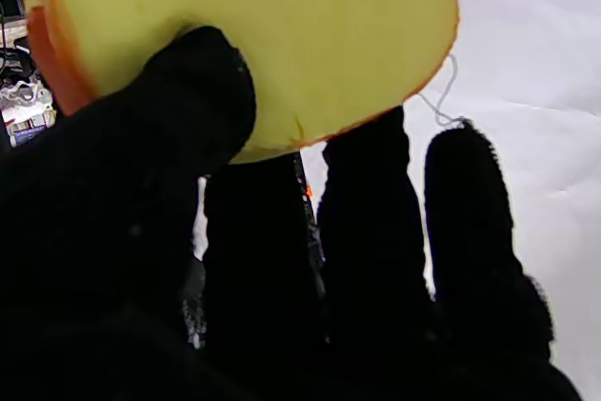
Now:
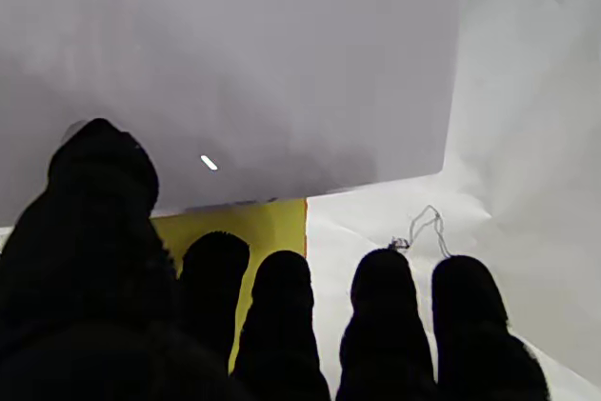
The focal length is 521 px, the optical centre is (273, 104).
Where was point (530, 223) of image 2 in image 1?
out of view
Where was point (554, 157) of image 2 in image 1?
out of view
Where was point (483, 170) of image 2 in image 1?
out of view
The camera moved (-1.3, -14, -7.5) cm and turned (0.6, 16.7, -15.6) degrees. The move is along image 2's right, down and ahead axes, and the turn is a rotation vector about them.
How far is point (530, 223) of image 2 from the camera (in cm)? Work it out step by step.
Match in image 1: out of view, so can't triangulate
Depth by eye ≈ 72.2 cm
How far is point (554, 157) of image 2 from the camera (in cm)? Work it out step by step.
Match in image 1: out of view, so can't triangulate
Depth by eye ≈ 71.0 cm
